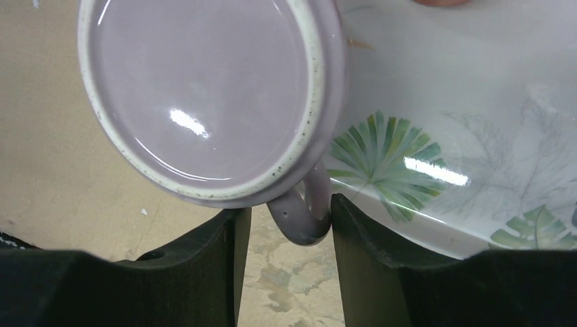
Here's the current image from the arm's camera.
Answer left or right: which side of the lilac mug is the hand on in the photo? Right
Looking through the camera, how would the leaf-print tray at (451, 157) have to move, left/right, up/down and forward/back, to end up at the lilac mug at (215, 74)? Left: 11.6 centimetres; up: 2.4 centimetres; back: 7.3 centimetres
